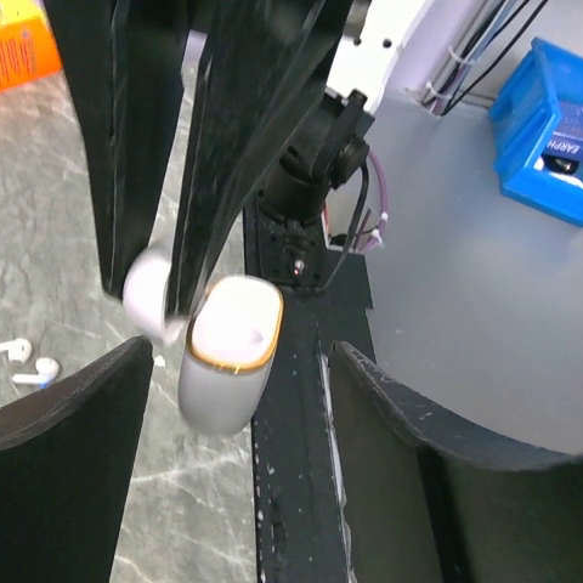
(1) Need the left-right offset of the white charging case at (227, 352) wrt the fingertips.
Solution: Left 0.1 centimeters
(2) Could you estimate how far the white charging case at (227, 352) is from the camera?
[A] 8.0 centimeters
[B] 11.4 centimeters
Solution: [B]
